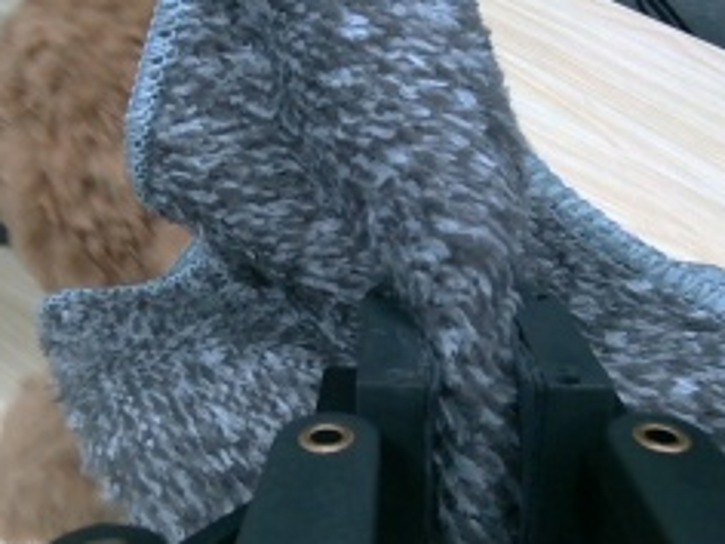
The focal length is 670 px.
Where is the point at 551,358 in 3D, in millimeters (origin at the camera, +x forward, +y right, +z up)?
(80, 23, -11)

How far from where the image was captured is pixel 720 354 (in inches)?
3.94

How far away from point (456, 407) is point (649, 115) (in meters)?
0.333

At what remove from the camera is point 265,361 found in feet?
0.360

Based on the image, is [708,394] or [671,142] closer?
[708,394]

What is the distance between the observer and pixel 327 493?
0.205ft

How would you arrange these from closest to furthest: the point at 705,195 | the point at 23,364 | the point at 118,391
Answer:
the point at 118,391 → the point at 23,364 → the point at 705,195

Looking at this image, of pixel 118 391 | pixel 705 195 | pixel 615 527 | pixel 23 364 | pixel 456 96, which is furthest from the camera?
pixel 705 195

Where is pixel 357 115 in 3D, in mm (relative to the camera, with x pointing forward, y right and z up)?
(92, 0, 21)

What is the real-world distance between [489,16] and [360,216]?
1.203 ft

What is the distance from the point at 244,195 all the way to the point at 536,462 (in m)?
0.060

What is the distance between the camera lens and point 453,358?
0.280 ft

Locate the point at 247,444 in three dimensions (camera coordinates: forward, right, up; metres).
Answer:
(0.102, -0.017, -0.026)

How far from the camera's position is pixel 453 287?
87 millimetres

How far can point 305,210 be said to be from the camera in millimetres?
106

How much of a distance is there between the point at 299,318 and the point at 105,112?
0.421ft

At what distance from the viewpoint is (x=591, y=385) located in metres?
0.075

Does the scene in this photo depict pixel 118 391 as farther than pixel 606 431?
Yes

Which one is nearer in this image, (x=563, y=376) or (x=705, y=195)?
(x=563, y=376)

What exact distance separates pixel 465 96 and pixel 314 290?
0.125 ft

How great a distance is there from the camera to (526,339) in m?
0.085

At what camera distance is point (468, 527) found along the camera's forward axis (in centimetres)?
8.2
